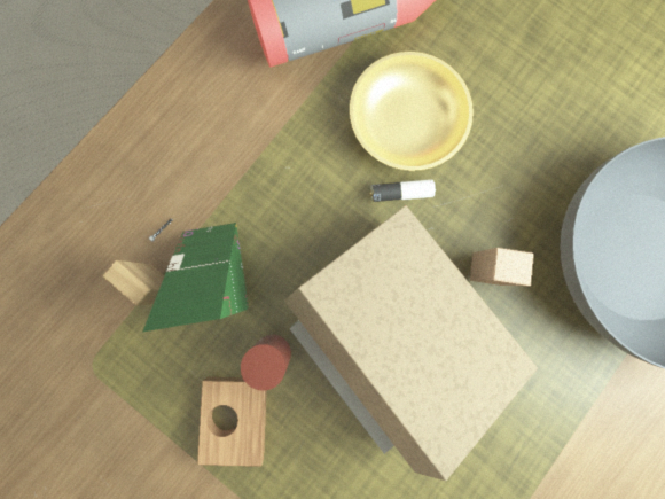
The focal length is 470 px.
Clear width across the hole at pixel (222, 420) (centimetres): 2.3
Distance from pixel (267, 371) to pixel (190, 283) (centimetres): 7.6
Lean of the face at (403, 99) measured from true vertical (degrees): 90
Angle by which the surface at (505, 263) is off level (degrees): 0
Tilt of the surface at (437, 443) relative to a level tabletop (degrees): 21
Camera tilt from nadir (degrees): 5
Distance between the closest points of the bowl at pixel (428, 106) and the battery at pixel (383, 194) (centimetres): 1.1
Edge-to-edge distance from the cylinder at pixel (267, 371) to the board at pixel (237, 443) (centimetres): 0.5
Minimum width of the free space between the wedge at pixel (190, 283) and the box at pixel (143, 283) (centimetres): 0.8
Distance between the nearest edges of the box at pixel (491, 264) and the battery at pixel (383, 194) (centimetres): 5.6
